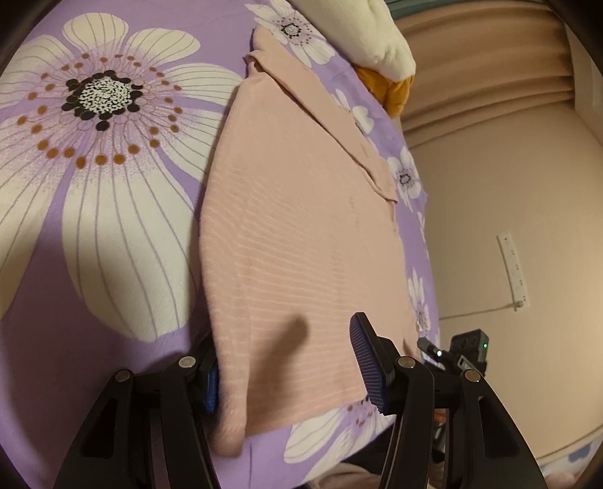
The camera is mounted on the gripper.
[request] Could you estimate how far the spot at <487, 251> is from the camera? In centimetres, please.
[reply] The estimated depth of the spot at <487, 251> from the camera is 96.6 centimetres.
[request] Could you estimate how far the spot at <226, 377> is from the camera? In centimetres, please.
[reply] The estimated depth of the spot at <226, 377> from the camera is 7.5 centimetres.
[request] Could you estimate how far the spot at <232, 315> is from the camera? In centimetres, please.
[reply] The estimated depth of the spot at <232, 315> from the camera is 9.7 centimetres.
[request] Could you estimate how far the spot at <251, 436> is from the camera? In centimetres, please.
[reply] The estimated depth of the spot at <251, 436> from the camera is 8.8 centimetres.
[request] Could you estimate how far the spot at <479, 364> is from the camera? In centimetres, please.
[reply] The estimated depth of the spot at <479, 364> from the camera is 25.9 centimetres.
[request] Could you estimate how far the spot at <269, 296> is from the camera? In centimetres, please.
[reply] The estimated depth of the spot at <269, 296> from the camera is 13.0 centimetres.
